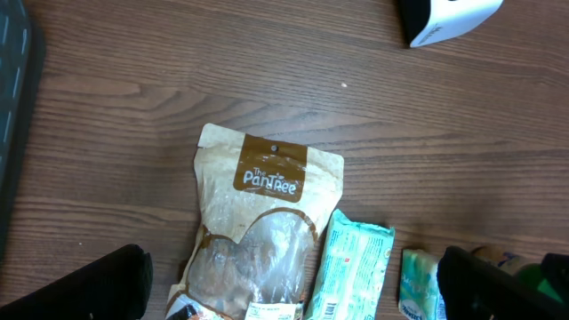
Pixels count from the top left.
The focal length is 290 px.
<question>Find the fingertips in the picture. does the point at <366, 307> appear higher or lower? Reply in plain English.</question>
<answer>In the picture, the point at <366, 307> appears lower than the fingertips.</answer>
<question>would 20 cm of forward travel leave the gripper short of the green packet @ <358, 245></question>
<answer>Nope</answer>
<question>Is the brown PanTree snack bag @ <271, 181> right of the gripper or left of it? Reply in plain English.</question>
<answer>I'm going with left.</answer>
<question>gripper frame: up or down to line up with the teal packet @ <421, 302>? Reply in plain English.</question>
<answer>For pointing at the teal packet @ <421, 302>, the required vertical shift in the gripper's own frame is down.</answer>
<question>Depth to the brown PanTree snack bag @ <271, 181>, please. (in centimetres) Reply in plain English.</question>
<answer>The brown PanTree snack bag @ <271, 181> sits about 28.7 cm away.</answer>
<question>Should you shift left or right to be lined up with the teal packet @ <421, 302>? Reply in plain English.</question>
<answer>Right, that's it.</answer>
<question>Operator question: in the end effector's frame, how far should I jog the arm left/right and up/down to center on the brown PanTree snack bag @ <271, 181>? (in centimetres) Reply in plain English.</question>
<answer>In the gripper frame, pointing the fingers straight at the brown PanTree snack bag @ <271, 181> calls for a shift of 1.4 cm to the left and 7.3 cm down.</answer>
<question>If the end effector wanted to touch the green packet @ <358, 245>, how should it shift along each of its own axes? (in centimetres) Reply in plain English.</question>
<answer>The fingertips will meet the green packet @ <358, 245> after a gripper-frame move of 7.7 cm to the right, 14.2 cm down and 16.3 cm forward.</answer>
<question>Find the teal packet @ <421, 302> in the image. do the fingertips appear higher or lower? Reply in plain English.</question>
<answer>The fingertips are higher in the image.</answer>
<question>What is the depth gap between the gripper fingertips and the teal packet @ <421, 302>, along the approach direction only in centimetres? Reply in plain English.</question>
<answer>About 13.5 cm, forward only.</answer>
